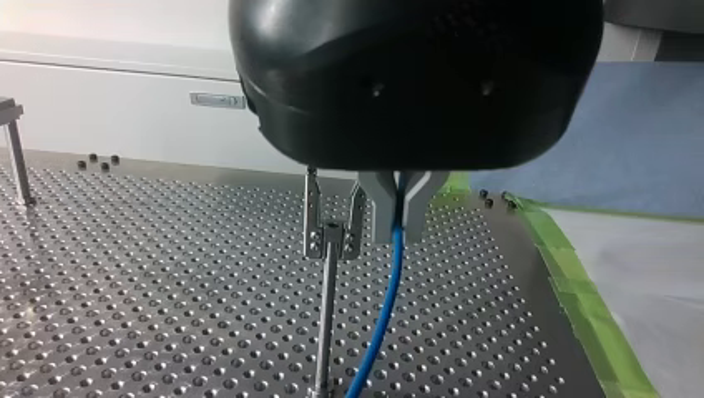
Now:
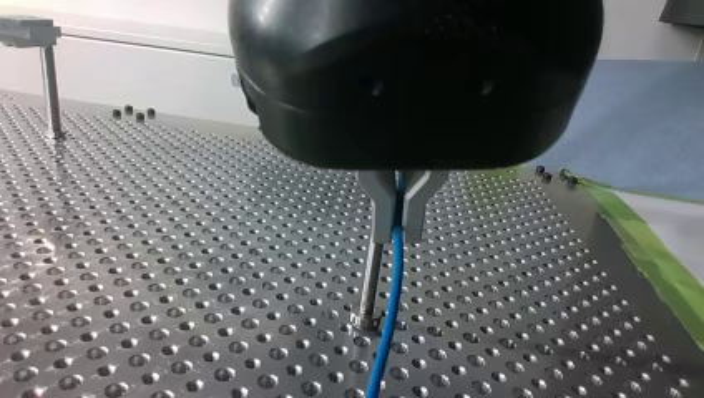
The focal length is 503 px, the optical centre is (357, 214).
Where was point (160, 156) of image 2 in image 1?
[127, 215]
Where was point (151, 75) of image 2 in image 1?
[110, 98]
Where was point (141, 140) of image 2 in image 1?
[109, 197]
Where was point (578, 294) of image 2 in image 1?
[504, 339]
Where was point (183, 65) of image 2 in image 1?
[141, 87]
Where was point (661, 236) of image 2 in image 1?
[585, 263]
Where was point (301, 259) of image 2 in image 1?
[264, 328]
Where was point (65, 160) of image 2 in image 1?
[39, 231]
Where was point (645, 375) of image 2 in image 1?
out of view
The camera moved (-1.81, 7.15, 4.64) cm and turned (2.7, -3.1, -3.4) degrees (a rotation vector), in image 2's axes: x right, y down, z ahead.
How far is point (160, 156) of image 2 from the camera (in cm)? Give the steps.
Same point in image 1: (127, 215)
Lens distortion: small
Corrected for the turn = (127, 215) rotated by (-2.7, 3.1, 3.4) degrees = (159, 226)
Parallax in y = 226 - 156 = 70 px
Pixels from centre = 226 - 214 = 12 px
Depth = (focal length · move down - pixels from centre · move ahead) / parallax = (503 · 7.15 - 12 · 4.64) / 70 = (3596.45 - 55.68) / 70 = 3540.77 / 70 = 50.6 cm
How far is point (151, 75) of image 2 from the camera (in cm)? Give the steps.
Same point in image 1: (110, 98)
Lens distortion: small
Corrected for the turn = (110, 98) rotated by (-2.7, 3.1, 3.4) degrees = (152, 112)
Parallax in y = 112 - 75 = 37 px
Pixels from centre = 112 - 214 = -102 px
Depth = (focal length · move down - pixels from centre · move ahead) / parallax = (503 · 7.15 - (-102) · 4.64) / 37 = (3596.45 - (-473.28)) / 37 = 4069.73 / 37 = 110.0 cm
